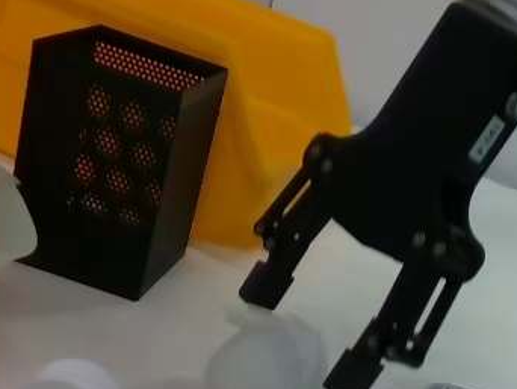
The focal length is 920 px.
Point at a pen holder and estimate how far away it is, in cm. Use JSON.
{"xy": [118, 106], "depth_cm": 42.0}
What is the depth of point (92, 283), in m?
0.455
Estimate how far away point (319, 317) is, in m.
0.503
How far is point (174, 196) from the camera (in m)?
0.456
